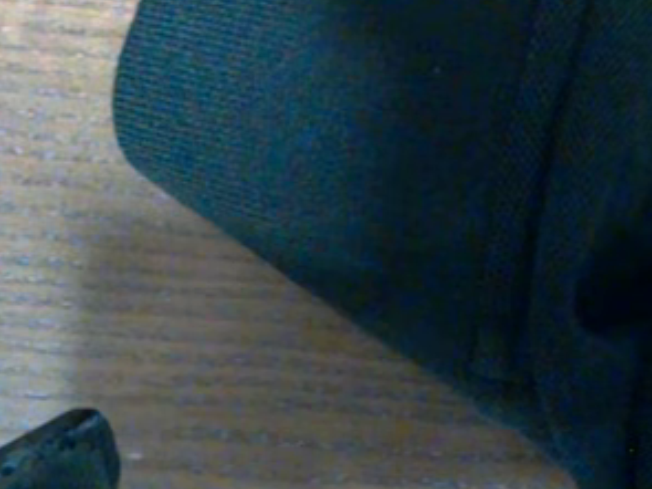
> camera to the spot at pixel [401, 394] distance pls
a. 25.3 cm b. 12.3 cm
b
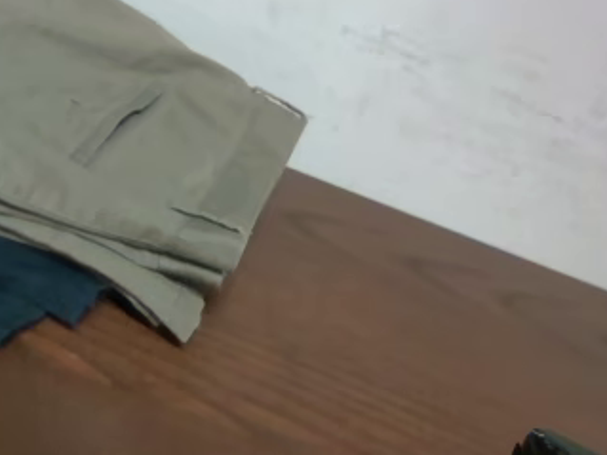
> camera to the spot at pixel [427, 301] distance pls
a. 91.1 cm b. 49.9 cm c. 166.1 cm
b
